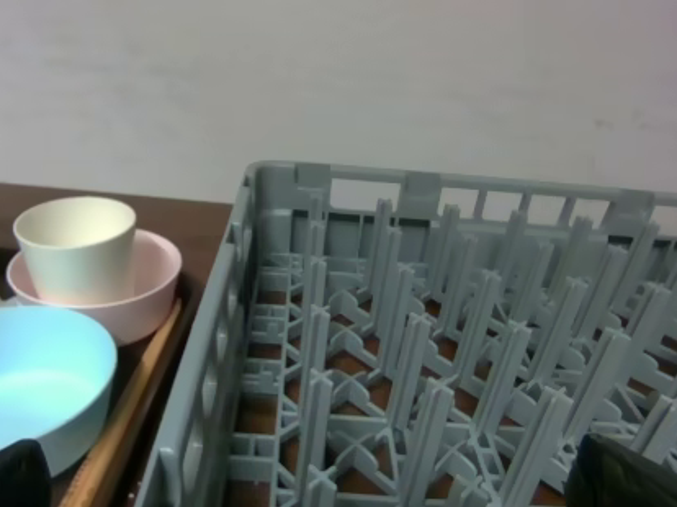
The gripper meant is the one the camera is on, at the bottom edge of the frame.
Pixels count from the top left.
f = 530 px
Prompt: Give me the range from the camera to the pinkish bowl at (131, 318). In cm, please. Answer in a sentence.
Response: The pinkish bowl sits about 35.5 cm away.

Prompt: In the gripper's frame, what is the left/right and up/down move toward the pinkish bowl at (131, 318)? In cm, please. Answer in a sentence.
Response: It's 11.4 cm left and 9.2 cm down.

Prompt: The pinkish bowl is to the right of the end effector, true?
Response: No.

